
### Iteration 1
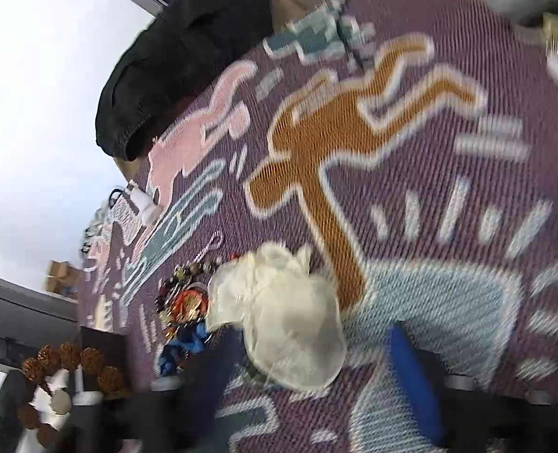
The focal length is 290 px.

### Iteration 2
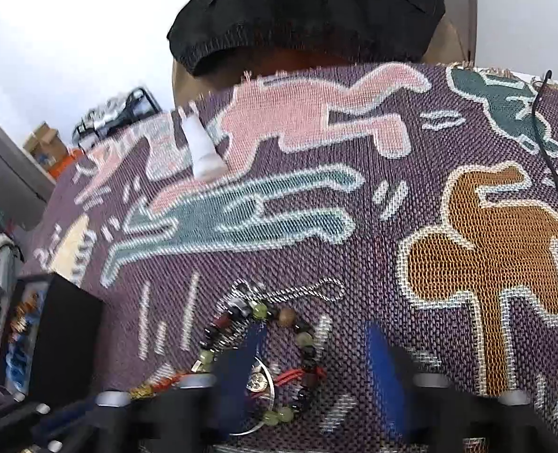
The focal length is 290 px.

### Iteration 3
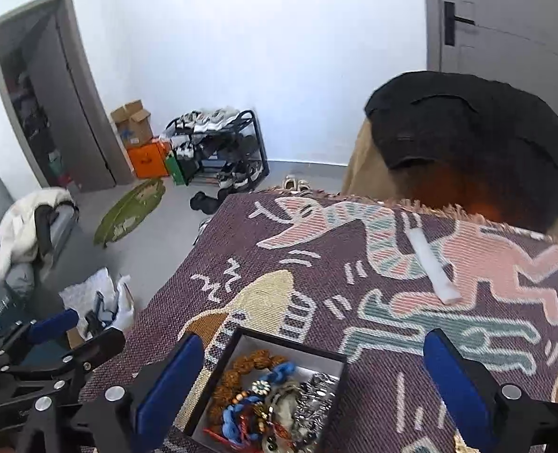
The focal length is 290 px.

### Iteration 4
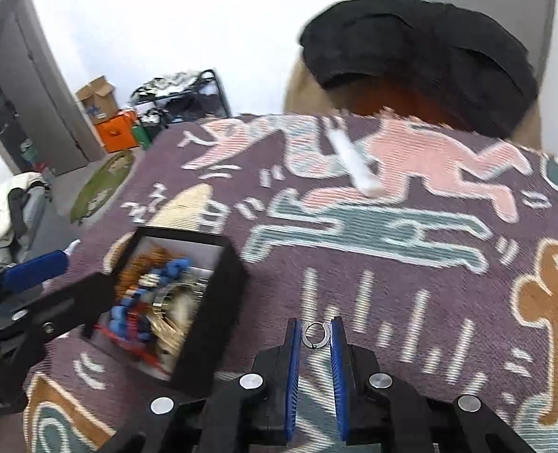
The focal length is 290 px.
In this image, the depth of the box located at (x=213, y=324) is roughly twenty centimetres.
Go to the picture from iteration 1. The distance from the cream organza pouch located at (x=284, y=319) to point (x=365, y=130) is thirteen centimetres.
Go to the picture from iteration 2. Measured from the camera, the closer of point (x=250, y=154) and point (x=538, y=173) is point (x=538, y=173).
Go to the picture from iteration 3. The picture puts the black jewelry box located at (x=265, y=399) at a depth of twenty-one centimetres.
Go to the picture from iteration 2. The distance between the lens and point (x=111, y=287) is twenty-two centimetres.
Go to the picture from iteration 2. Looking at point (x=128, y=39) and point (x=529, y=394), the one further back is point (x=128, y=39).
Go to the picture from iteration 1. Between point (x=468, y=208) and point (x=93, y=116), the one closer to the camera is point (x=468, y=208).
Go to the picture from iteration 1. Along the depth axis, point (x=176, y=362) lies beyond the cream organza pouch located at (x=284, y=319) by seven centimetres.
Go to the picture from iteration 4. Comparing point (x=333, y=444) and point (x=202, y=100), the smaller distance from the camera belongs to point (x=333, y=444).
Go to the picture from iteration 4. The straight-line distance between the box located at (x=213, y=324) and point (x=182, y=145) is thirty-three centimetres.
